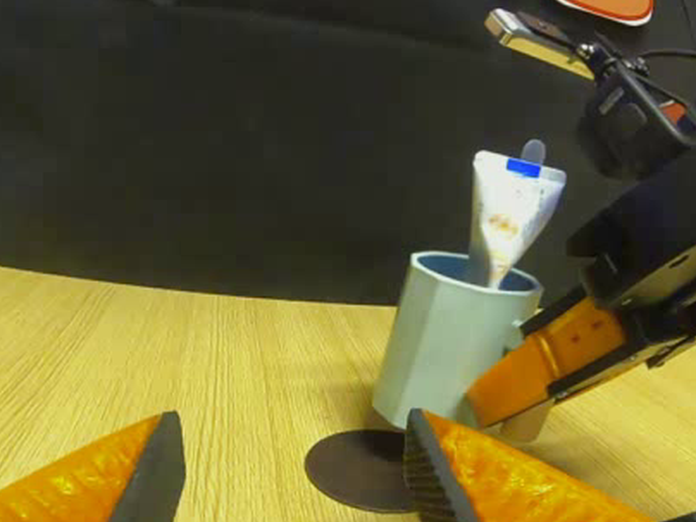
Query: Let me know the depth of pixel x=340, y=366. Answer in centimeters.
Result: Roughly 48.7 cm.
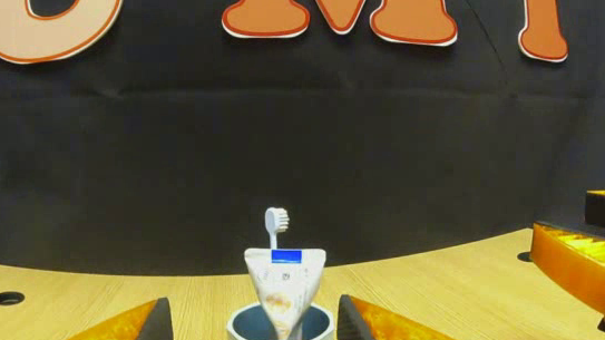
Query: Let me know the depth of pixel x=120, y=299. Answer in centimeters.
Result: Roughly 46.1 cm.
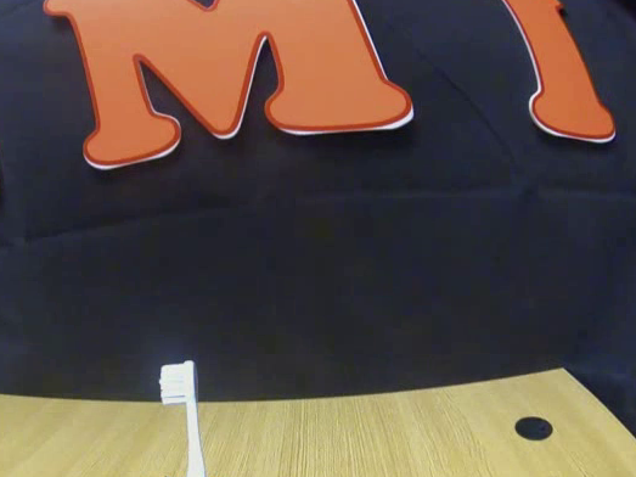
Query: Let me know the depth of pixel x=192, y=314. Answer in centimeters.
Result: Roughly 48.5 cm.
